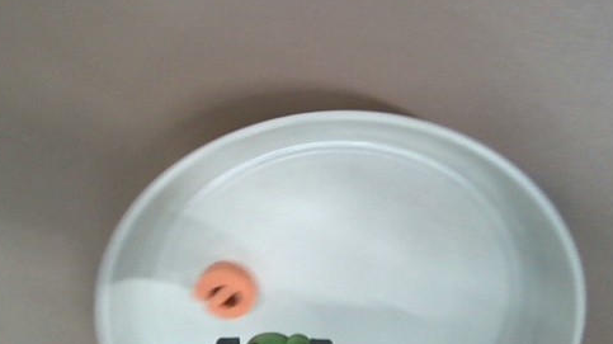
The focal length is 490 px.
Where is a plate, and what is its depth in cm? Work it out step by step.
Pixel: (391, 240)
Edge pixels: (106, 250), (584, 293)
Span in the image = sqrt((584 - 106)^2 + (293 - 250)^2) = 480 px
Physical span: about 18.6 cm
Depth = focal length * physical span / span in the image = 490 * 18.6 / 480 = 19.0 cm
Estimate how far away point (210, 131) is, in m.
0.19
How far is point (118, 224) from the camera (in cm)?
21.1
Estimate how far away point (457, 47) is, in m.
0.18
